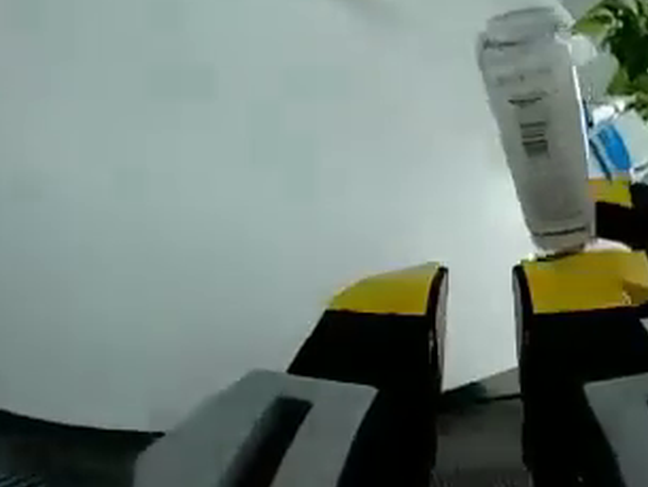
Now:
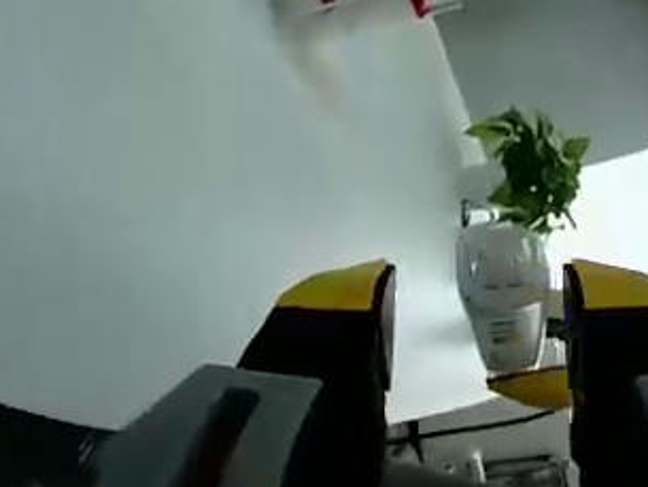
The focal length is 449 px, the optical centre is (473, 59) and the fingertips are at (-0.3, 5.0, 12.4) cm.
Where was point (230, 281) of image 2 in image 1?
[327, 235]
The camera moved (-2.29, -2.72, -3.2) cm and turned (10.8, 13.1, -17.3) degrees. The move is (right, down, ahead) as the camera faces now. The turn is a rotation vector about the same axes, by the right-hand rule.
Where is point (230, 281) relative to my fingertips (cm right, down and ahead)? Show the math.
In image 1: (327, 235)
Lens distortion: too large to triangulate
Estimated depth: about 21.9 cm
Right of the camera: about -14.7 cm
Down from the camera: about 13.5 cm
From the fingertips = (right, down, depth) - fingertips = (-14.7, 13.5, 21.9) - (-0.3, 5.0, 12.4) = (-14.4, 8.5, 9.5) cm
Between the fingers? no
